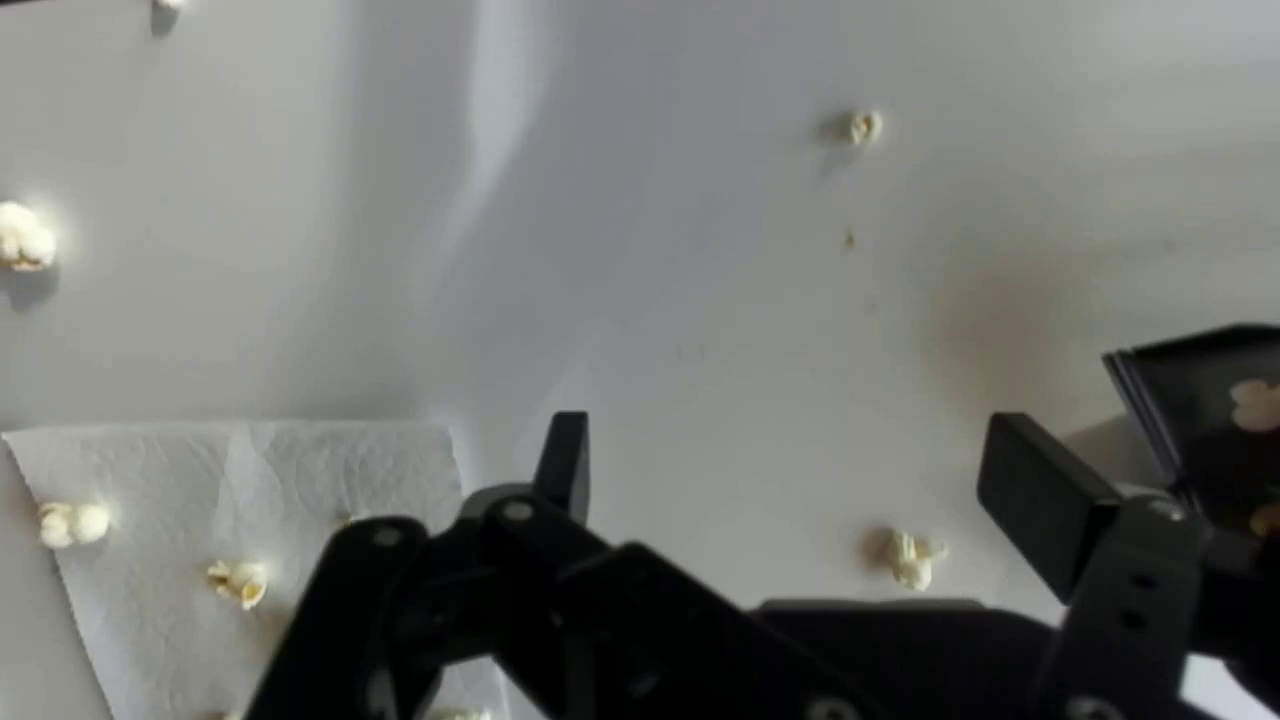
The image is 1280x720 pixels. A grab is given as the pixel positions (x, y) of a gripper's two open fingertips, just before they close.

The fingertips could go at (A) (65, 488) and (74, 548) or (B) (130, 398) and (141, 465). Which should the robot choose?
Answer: A

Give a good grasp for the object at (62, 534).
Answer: [[69, 481], [78, 557]]

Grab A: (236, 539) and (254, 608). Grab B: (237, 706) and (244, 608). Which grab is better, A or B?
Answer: A

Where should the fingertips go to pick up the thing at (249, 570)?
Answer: [[245, 517], [245, 627]]

